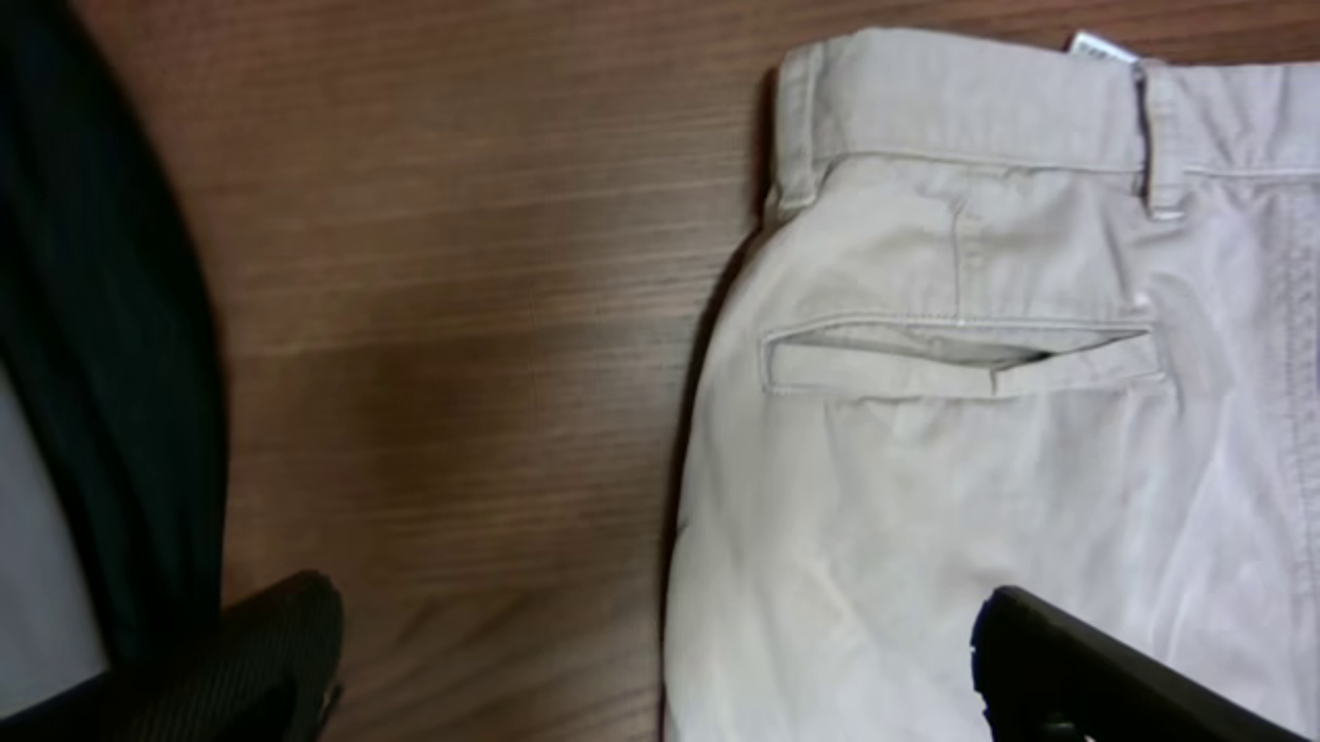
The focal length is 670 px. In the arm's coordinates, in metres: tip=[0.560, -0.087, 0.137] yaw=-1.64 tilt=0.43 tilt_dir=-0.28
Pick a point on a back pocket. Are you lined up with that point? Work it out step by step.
Back pocket: at (887, 359)
Spot straight below the gripper: (621, 456)
Gap right in the image ≈ 0.095 m
Gap up in the image ≈ 0.036 m
Image right, in the arm's axes = (cos(yaw), sin(yaw)) = (cos(-1.64), sin(-1.64)) = (-0.069, -0.998)
Image up, in the arm's axes = (-sin(yaw), cos(yaw)) = (0.998, -0.069)
Move = gap right × image right + gap up × image up = 0.095 × (-0.069, -0.998) + 0.036 × (0.998, -0.069) = (0.029, -0.097) m
Target = tip + move = (0.560, -0.087) + (0.029, -0.097) = (0.589, -0.184) m
Length of the move = √(0.029² + (-0.097)²) = 0.101 m
Lined up (within 0.02 m)? 0.101 ≥ 0.02, so no
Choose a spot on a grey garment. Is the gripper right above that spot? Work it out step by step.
Grey garment: at (52, 656)
Spot straight below the gripper: (621, 456)
Gap right in the image ≈ -0.160 m
Gap up in the image ≈ -0.049 m
Image right, in the arm's axes = (cos(yaw), sin(yaw)) = (cos(-1.64), sin(-1.64)) = (-0.069, -0.998)
Image up, in the arm's axes = (-sin(yaw), cos(yaw)) = (0.998, -0.069)
Move = gap right × image right + gap up × image up = -0.160 × (-0.069, -0.998) + (-0.049) × (0.998, -0.069) = (-0.038, 0.163) m
Target = tip + move = (0.560, -0.087) + (-0.038, 0.163) = (0.522, 0.076) m
Length of the move = √((-0.038)² + 0.163²) = 0.167 m
Lined up (within 0.02 m)? 0.167 ≥ 0.02, so no
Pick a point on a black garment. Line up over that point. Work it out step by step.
Black garment: at (108, 336)
Spot straight below the gripper: (621, 456)
Gap right in the image ≈ -0.150 m
Gap up in the image ≈ 0.040 m
Image right, in the arm's axes = (cos(yaw), sin(yaw)) = (cos(-1.64), sin(-1.64)) = (-0.069, -0.998)
Image up, in the arm's axes = (-sin(yaw), cos(yaw)) = (0.998, -0.069)
Move = gap right × image right + gap up × image up = -0.150 × (-0.069, -0.998) + 0.040 × (0.998, -0.069) = (0.050, 0.147) m
Target = tip + move = (0.560, -0.087) + (0.050, 0.147) = (0.610, 0.060) m
Length of the move = √(0.050² + 0.147²) = 0.155 m
Lined up to begin with (within 0.02 m)? 0.155 ≥ 0.02, so no
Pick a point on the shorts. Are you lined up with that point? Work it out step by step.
Shorts: at (1005, 409)
Spot straight below the gripper: (621, 456)
Gap right in the image ≈ 0.141 m
Gap up in the image ≈ 0.018 m
Image right, in the arm's axes = (cos(yaw), sin(yaw)) = (cos(-1.64), sin(-1.64)) = (-0.069, -0.998)
Image up, in the arm's axes = (-sin(yaw), cos(yaw)) = (0.998, -0.069)
Move = gap right × image right + gap up × image up = 0.141 × (-0.069, -0.998) + 0.018 × (0.998, -0.069) = (0.008, -0.142) m
Target = tip + move = (0.560, -0.087) + (0.008, -0.142) = (0.568, -0.229) m
Length of the move = √(0.008² + (-0.142)²) = 0.142 m
Lined up (within 0.02 m)? 0.142 ≥ 0.02, so no
